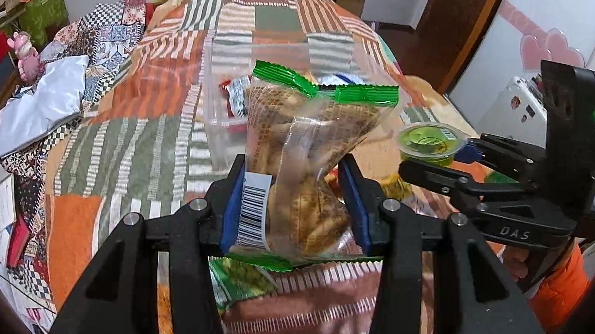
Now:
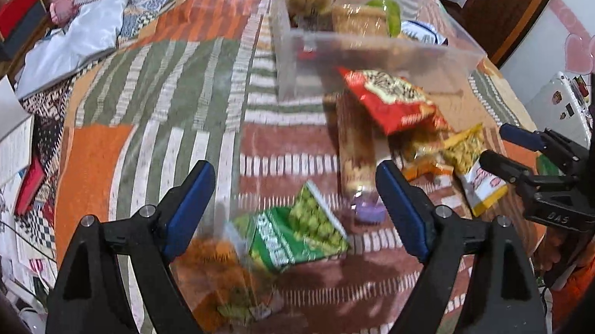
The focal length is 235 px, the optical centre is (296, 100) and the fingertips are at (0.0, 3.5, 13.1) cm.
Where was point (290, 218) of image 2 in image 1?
[224, 267]
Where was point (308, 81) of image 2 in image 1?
[236, 150]
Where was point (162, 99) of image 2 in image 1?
[122, 175]
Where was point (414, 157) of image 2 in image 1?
[336, 208]
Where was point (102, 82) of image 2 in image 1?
[72, 156]
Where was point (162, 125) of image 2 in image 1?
[124, 197]
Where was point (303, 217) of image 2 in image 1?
[233, 266]
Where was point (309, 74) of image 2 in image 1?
[236, 144]
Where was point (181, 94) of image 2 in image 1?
[136, 169]
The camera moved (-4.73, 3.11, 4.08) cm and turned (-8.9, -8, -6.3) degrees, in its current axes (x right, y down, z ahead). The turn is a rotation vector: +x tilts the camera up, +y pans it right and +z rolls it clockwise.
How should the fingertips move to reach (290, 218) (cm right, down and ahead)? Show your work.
Same point in image 1: (224, 267)
Lens distortion: too large to triangulate
Depth by eye ≈ 14.4 cm
Right of the camera ≈ -0.4 cm
Down from the camera ≈ 7.9 cm
Offset = (right, down, depth) - fingertips = (-0.4, 7.9, 14.4) - (0.0, 3.5, 13.1) = (-0.4, 4.4, 1.3) cm
Between the fingers? no
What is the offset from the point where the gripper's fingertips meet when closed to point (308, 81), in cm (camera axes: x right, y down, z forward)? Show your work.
Same point in image 1: (236, 150)
Lens distortion: too large to triangulate
Depth by eye ≈ 22.1 cm
Right of the camera = (x - centre x) * depth / focal length = (308 - 296) * 22.1 / 235 = 1.1 cm
Down from the camera = (y - centre y) * depth / focal length = (81 - 100) * 22.1 / 235 = -1.8 cm
Offset = (right, down, depth) - fingertips = (1.1, -1.8, 22.1) - (0.0, 3.5, 13.1) = (1.1, -5.3, 9.0) cm
Between the fingers? no
